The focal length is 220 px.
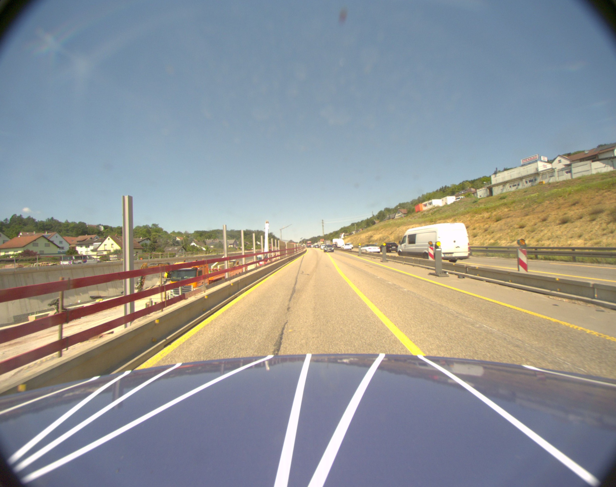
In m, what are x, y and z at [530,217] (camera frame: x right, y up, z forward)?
(23.05, 2.96, 22.51)

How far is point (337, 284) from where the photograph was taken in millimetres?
8716

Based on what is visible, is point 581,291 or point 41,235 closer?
point 581,291

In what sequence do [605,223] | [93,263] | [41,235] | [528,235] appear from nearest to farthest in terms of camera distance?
[605,223] → [528,235] → [93,263] → [41,235]

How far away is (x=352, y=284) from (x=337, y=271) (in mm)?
3826

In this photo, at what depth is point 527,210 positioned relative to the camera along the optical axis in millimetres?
24114

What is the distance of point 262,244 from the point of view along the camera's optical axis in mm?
33084

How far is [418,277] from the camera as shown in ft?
31.6

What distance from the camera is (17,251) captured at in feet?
243

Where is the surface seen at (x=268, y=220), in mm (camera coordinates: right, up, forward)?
(-13345, 8473, 70899)

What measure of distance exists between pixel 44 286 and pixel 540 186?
249 feet

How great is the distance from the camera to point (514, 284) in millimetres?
6646

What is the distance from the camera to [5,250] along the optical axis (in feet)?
244

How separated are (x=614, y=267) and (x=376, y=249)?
18.9 meters

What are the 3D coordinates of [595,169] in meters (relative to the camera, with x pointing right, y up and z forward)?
(55.91, 14.82, 42.25)

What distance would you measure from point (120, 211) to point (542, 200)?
36.6 meters

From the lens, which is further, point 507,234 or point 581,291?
point 507,234

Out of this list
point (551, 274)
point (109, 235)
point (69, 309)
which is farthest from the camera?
point (109, 235)

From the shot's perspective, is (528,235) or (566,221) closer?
(566,221)

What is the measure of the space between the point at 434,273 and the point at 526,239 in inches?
667

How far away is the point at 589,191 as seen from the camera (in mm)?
19682

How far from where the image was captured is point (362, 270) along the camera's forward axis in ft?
41.9

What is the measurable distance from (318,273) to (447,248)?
300 inches
